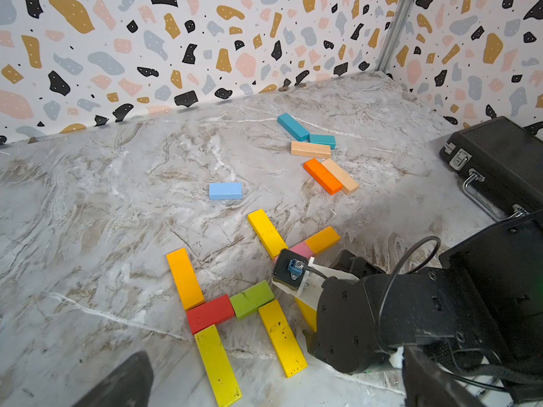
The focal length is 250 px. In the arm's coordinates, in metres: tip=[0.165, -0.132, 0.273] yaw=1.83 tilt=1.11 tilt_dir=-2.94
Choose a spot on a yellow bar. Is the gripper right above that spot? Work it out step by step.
Yellow bar: at (226, 389)
Spot straight below the gripper: (250, 403)
Offset right in the image ≈ -0.030 m
Offset up in the image ≈ 0.012 m
Image right, in the arm's axes = (cos(yaw), sin(yaw)) = (cos(1.83), sin(1.83)) = (-0.256, 0.967)
Image up, in the arm's axes = (-sin(yaw), cos(yaw)) = (-0.967, -0.256)
Move = offset right × image right + offset up × image up = -0.030 × (-0.256, 0.967) + 0.012 × (-0.967, -0.256) = (-0.004, -0.032) m
Goal = tip + move = (0.165, -0.132) + (-0.004, -0.032) = (0.161, -0.164) m
Distance to move = √((-0.004)² + (-0.032)²) = 0.032 m
Lined up (within 0.02 m)? 0.032 ≥ 0.02, so no
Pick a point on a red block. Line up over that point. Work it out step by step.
Red block: at (213, 312)
Spot straight below the gripper: (250, 403)
Offset right in the image ≈ -0.055 m
Offset up in the image ≈ 0.095 m
Image right, in the arm's axes = (cos(yaw), sin(yaw)) = (cos(1.83), sin(1.83)) = (-0.256, 0.967)
Image up, in the arm's axes = (-sin(yaw), cos(yaw)) = (-0.967, -0.256)
Move = offset right × image right + offset up × image up = -0.055 × (-0.256, 0.967) + 0.095 × (-0.967, -0.256) = (-0.078, -0.078) m
Goal = tip + move = (0.165, -0.132) + (-0.078, -0.078) = (0.087, -0.210) m
Distance to move = √((-0.078)² + (-0.078)²) = 0.110 m
Lined up before the move (within 0.02 m)? 0.110 ≥ 0.02, so no
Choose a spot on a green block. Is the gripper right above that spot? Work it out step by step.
Green block: at (256, 297)
Spot straight below the gripper: (250, 403)
Offset right in the image ≈ 0.001 m
Offset up in the image ≈ 0.118 m
Image right, in the arm's axes = (cos(yaw), sin(yaw)) = (cos(1.83), sin(1.83)) = (-0.256, 0.967)
Image up, in the arm's axes = (-sin(yaw), cos(yaw)) = (-0.967, -0.256)
Move = offset right × image right + offset up × image up = 0.001 × (-0.256, 0.967) + 0.118 × (-0.967, -0.256) = (-0.114, -0.029) m
Goal = tip + move = (0.165, -0.132) + (-0.114, -0.029) = (0.051, -0.161) m
Distance to move = √((-0.114)² + (-0.029)²) = 0.118 m
Lined up (within 0.02 m)? 0.118 ≥ 0.02, so no
